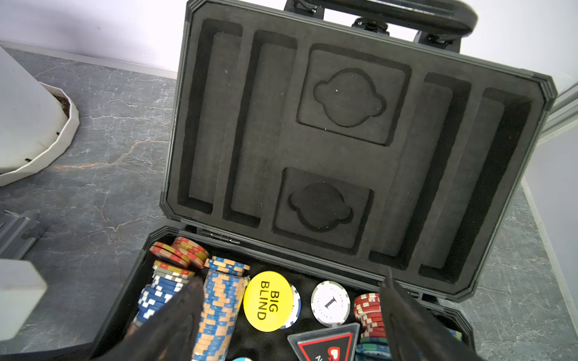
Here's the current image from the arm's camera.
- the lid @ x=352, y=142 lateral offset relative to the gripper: 5 cm to the right.
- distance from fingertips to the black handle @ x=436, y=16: 19 cm.
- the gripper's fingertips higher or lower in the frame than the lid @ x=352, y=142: Lower.
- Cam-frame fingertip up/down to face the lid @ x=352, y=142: Up.
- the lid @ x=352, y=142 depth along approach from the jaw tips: 11 cm.
